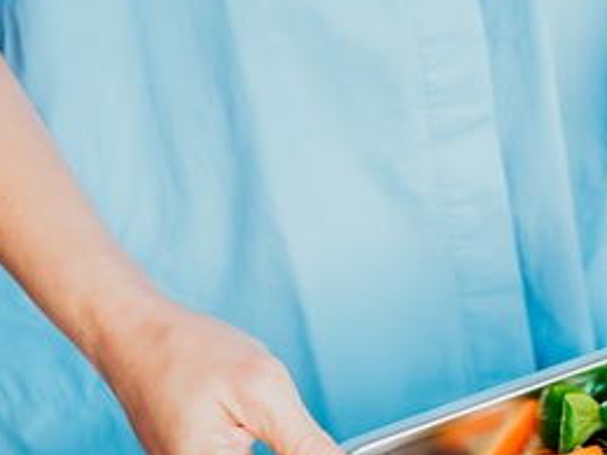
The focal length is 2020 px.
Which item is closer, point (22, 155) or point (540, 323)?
point (22, 155)

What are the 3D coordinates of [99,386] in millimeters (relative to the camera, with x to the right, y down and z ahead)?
(-118, 92, 1177)

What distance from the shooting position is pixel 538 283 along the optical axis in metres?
1.19

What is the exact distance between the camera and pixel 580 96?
1.20 m

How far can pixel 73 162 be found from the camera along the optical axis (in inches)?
43.2

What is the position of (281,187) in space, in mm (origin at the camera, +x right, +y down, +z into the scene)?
(-12, -21, 1093)

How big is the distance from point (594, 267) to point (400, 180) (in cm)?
20

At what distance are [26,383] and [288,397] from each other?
0.35 m

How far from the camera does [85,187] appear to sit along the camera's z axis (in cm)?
111

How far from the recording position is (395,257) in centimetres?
114

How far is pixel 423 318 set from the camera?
1164mm

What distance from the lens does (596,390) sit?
2.99 feet

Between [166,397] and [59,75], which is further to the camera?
[59,75]

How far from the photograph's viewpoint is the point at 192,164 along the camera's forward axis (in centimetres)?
110

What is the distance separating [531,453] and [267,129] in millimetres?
259

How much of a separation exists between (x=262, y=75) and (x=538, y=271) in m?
0.23

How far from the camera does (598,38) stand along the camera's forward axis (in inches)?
46.3

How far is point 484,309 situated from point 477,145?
4.3 inches

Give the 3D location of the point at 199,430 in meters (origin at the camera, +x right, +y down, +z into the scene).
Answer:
(-0.05, 0.09, 0.88)

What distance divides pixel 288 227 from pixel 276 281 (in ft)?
0.13
